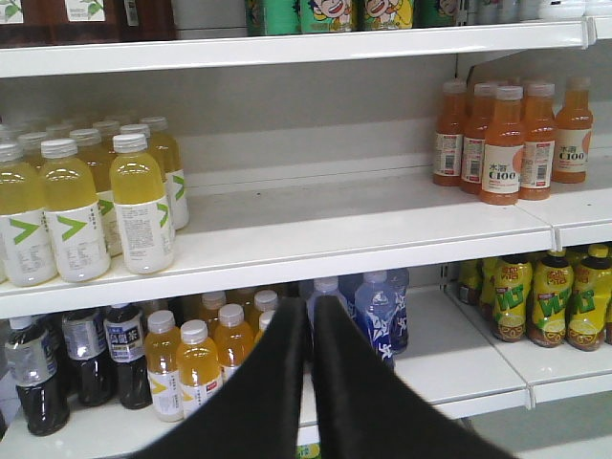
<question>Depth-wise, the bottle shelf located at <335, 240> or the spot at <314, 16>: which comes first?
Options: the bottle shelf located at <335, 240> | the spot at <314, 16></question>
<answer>the spot at <314, 16></answer>
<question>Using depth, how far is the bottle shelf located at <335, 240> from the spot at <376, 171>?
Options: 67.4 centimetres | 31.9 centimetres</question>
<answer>31.9 centimetres</answer>
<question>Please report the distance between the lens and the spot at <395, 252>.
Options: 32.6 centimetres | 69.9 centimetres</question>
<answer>69.9 centimetres</answer>
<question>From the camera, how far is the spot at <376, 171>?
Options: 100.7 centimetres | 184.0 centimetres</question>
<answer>100.7 centimetres</answer>
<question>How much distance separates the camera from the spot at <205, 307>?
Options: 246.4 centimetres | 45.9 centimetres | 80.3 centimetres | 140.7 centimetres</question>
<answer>80.3 centimetres</answer>
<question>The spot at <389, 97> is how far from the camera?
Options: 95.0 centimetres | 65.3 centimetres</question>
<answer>95.0 centimetres</answer>
